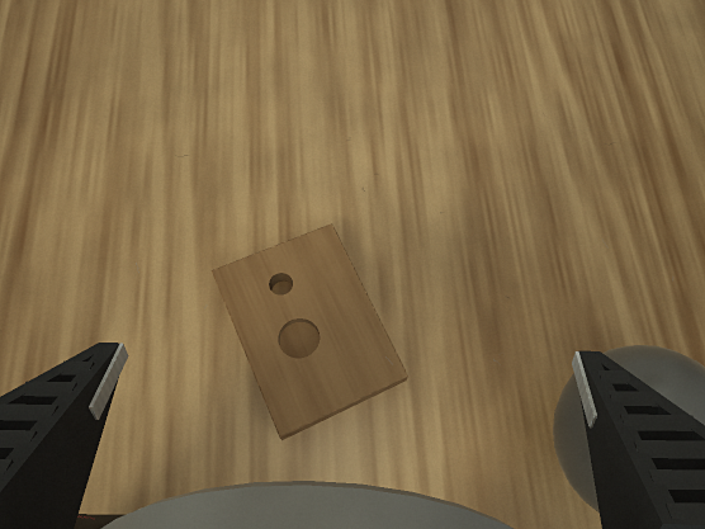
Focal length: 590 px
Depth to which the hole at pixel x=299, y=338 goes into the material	5mm
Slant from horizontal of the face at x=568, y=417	77 deg
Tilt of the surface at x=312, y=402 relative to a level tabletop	0 deg
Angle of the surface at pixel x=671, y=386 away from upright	67 deg
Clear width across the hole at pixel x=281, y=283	10mm
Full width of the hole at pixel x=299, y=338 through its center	17mm
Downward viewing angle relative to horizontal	67 deg
